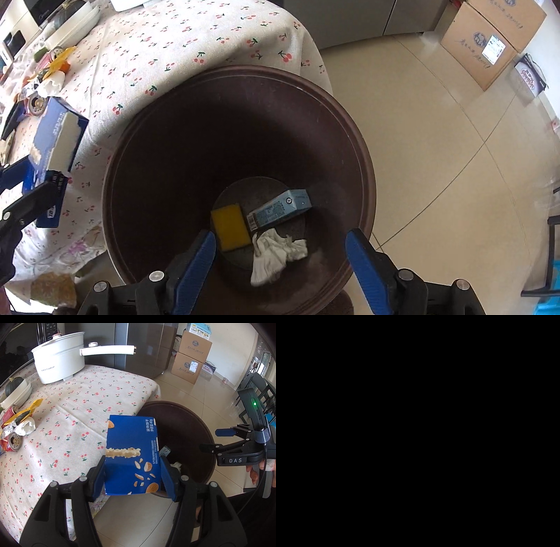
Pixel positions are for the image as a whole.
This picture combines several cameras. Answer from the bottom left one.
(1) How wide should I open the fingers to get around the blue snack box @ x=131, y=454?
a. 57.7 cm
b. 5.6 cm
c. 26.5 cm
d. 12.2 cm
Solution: b.
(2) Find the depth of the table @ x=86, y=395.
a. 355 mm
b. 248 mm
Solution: b.
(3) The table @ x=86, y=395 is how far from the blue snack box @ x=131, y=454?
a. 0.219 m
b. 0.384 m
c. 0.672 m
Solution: a.
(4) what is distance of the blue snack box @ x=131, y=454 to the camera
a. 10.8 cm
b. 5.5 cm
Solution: a.
